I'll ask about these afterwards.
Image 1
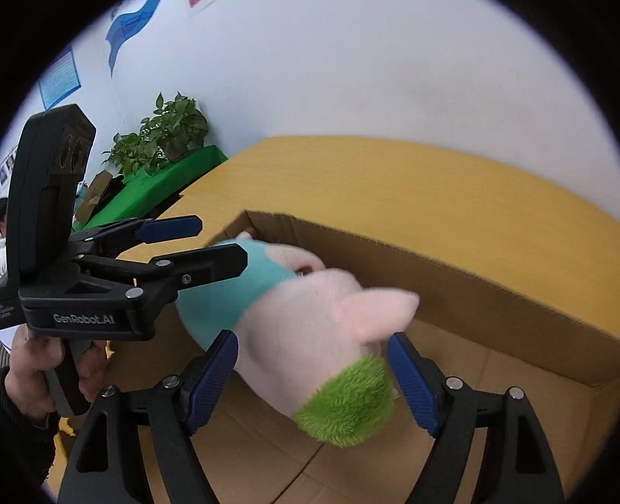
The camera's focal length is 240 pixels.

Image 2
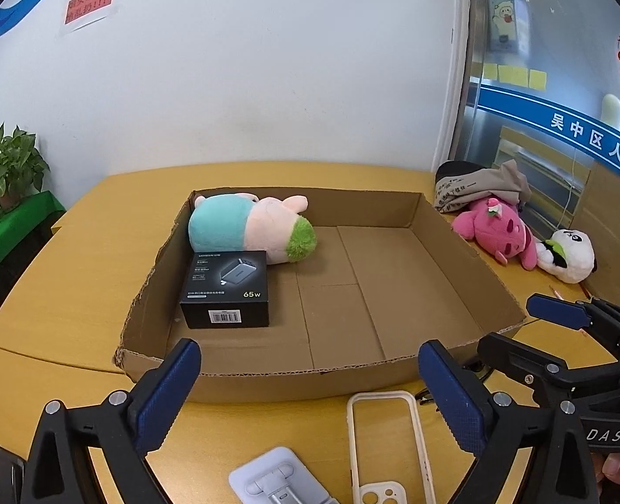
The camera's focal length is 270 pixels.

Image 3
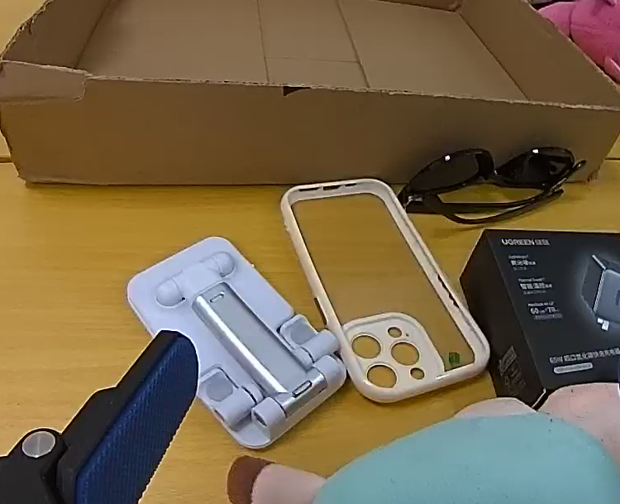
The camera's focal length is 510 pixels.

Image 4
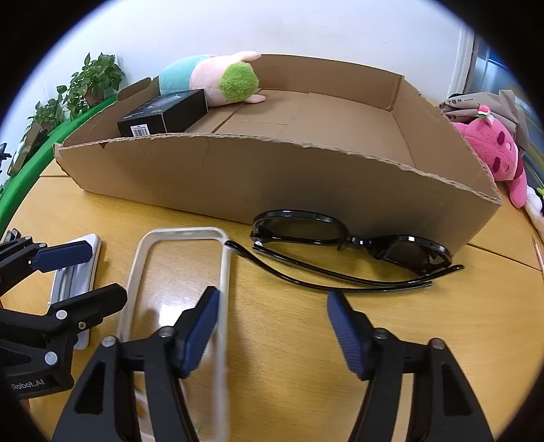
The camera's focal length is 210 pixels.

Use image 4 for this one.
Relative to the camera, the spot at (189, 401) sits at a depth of 8.4 cm.
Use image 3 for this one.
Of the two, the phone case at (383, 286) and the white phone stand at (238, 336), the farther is the phone case.
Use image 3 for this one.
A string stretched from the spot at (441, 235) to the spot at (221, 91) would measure 16.4 cm.
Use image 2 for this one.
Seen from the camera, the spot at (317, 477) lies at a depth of 17.3 cm.
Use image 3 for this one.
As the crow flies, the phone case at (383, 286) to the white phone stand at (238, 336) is 9.0 cm.
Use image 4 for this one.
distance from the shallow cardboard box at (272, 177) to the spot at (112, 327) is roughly 14.9 cm
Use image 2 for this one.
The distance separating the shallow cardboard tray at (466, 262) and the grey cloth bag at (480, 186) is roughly 32.8 cm.
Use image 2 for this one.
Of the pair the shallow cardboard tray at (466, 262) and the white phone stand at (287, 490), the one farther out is the shallow cardboard tray.
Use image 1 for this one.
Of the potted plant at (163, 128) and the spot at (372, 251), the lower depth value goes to the spot at (372, 251).
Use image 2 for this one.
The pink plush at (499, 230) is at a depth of 45.4 cm.
